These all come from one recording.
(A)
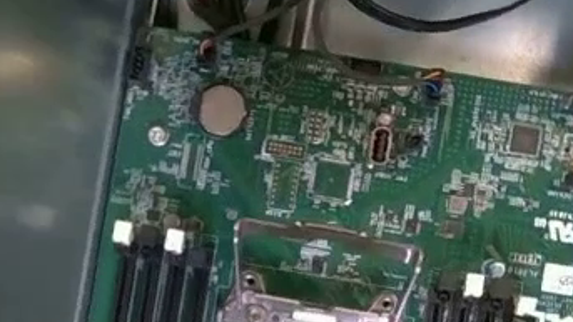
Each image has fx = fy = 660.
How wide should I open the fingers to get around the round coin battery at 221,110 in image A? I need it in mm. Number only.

21

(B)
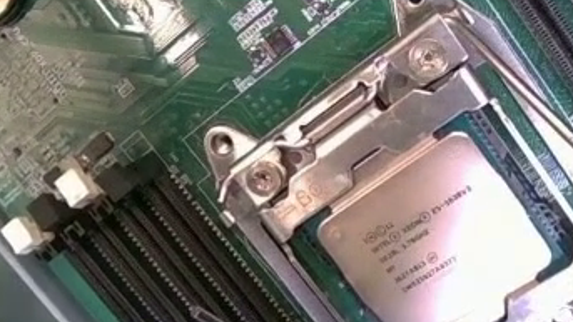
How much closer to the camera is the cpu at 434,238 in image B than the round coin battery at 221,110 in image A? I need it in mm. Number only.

112

